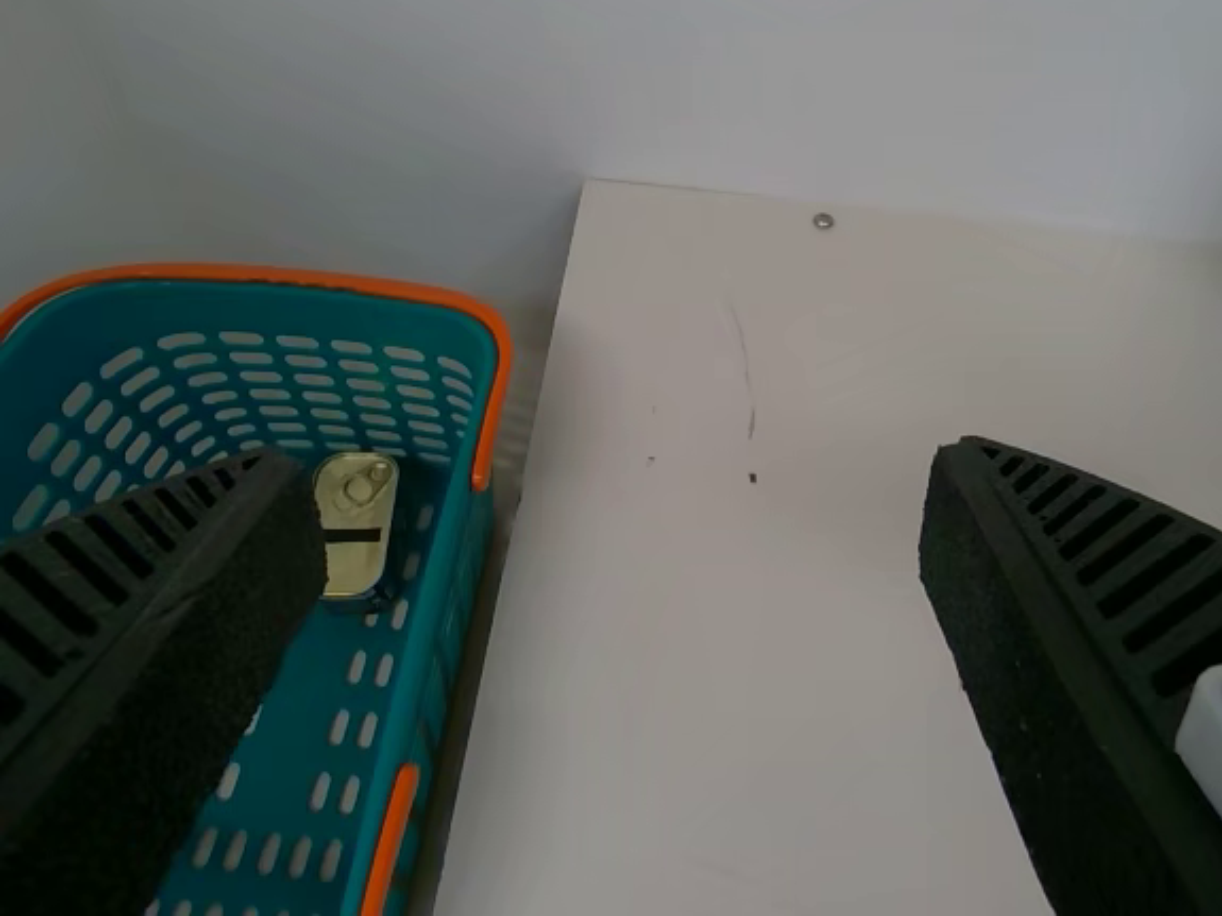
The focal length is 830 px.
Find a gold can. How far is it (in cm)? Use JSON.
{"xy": [355, 521], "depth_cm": 53.8}
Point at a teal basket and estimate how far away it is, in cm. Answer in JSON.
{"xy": [457, 513], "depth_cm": 37.7}
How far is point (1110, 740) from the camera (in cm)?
6.7
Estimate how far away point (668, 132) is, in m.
0.56
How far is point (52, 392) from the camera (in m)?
0.44
